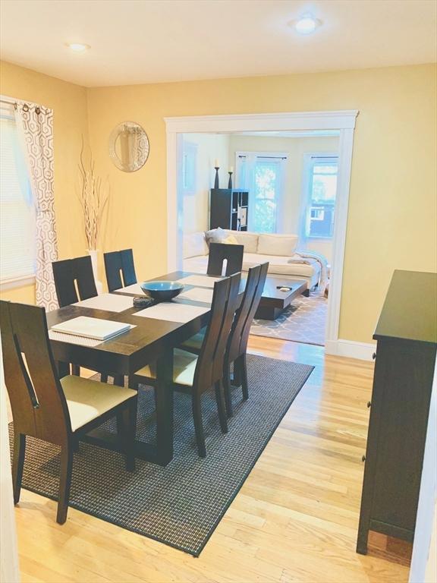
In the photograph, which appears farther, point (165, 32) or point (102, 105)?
point (102, 105)

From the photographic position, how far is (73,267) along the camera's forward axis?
3086 mm

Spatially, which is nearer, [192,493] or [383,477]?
[383,477]

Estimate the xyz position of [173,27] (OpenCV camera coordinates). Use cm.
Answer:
(-30, -174, 292)

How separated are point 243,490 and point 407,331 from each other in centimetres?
122

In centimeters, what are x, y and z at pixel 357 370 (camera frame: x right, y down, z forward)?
(125, 70, 396)

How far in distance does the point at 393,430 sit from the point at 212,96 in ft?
11.9

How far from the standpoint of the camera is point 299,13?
266 cm

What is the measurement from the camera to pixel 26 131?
4.05m

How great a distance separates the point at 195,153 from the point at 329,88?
4013mm

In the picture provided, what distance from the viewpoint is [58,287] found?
2.95m

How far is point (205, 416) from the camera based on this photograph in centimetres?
308

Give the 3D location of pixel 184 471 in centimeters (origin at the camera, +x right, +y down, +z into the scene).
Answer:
(-19, 100, 244)

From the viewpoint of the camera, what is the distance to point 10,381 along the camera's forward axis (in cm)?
204

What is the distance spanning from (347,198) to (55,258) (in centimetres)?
289

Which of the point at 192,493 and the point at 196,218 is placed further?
the point at 196,218

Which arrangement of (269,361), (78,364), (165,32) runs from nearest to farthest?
(78,364) < (165,32) < (269,361)

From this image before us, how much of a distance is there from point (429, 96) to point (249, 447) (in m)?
3.12

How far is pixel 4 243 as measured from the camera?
4.10m

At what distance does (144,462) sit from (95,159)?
368 centimetres

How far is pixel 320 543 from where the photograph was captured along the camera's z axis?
6.52 feet

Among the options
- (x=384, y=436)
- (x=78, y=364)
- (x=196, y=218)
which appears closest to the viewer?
(x=384, y=436)

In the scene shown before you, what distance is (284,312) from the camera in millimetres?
5738
